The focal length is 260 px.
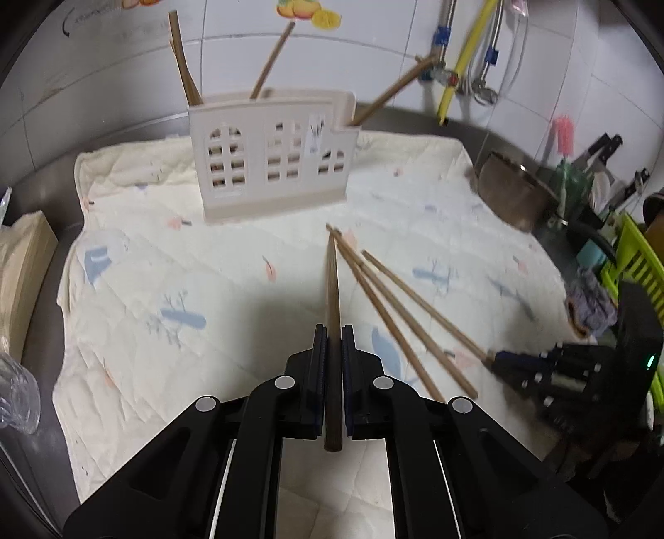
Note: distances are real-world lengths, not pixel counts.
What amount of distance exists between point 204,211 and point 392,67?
0.388 meters

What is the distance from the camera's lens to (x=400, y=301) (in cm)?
24.0

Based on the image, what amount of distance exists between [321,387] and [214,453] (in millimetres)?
43

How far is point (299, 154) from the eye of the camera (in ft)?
0.845

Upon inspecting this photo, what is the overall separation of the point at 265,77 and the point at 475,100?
1.650 feet

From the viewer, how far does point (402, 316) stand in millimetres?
226

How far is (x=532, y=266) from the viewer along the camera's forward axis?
316 millimetres

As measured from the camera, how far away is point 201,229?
0.267 m

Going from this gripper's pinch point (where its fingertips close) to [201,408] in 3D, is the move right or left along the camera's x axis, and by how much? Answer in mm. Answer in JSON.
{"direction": "left", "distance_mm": 41}

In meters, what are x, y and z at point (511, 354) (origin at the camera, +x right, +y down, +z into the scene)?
(0.162, 0.079, 0.184)

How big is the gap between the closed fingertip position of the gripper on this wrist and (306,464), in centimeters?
9.9

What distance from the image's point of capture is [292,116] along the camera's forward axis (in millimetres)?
219

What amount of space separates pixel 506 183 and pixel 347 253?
12.77 inches

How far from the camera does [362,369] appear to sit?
8.9 centimetres

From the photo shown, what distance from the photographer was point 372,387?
0.254ft

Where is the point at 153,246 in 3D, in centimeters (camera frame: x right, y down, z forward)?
(-20.5, -2.4, 23.7)

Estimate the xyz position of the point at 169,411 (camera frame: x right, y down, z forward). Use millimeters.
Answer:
(-122, 107, 138)

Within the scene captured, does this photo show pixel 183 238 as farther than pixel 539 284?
No

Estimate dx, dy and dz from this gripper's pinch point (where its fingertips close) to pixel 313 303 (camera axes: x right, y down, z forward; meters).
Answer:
(-0.018, -0.003, 0.096)

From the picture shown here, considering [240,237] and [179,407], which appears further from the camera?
[240,237]

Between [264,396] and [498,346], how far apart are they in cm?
24.2

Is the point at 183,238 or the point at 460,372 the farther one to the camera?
the point at 183,238

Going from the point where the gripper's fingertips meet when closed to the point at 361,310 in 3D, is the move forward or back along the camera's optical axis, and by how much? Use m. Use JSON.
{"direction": "forward", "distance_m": 0.097}

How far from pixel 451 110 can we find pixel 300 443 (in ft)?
2.040

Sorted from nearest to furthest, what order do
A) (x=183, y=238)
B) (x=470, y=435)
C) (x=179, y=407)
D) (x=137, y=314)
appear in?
1. (x=470, y=435)
2. (x=179, y=407)
3. (x=137, y=314)
4. (x=183, y=238)

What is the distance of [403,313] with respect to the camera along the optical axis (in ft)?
0.743

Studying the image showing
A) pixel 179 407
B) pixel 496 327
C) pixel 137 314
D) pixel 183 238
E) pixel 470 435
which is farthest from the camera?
pixel 183 238
